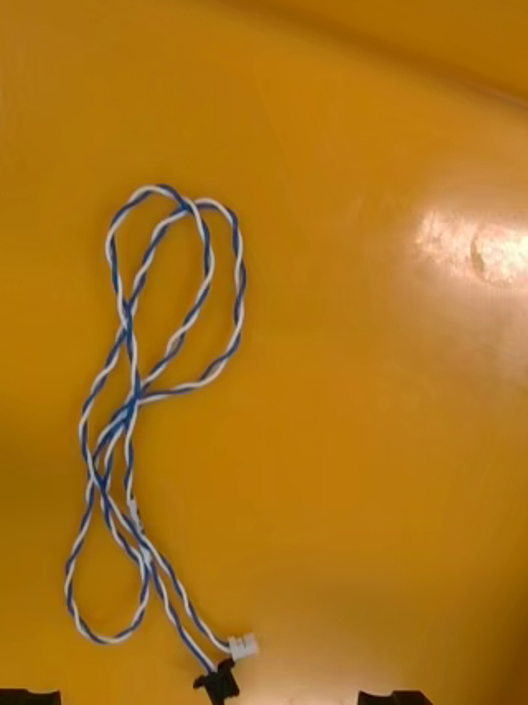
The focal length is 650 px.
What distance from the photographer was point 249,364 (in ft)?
0.569

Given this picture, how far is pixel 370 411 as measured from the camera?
0.181 m

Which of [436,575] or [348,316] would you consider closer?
[348,316]

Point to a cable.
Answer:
(136, 402)

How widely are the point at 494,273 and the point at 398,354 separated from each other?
32mm

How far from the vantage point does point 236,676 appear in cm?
19.5

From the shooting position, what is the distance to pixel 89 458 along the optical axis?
17.0 centimetres

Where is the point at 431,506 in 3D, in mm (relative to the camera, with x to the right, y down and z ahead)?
(48, 45, 190)

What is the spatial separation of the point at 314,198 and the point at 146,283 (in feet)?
0.155

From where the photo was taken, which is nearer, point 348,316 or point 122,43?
point 122,43

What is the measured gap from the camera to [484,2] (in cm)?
14.3

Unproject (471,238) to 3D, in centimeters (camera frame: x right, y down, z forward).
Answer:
(5.3, -2.9, 17.4)

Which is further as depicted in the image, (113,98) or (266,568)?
(266,568)

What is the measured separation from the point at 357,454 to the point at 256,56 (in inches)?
4.14

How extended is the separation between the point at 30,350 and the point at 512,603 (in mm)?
161

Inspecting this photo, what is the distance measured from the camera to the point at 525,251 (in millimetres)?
177

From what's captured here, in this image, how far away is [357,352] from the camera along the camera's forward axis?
17.7 centimetres

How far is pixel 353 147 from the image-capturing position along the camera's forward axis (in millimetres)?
165
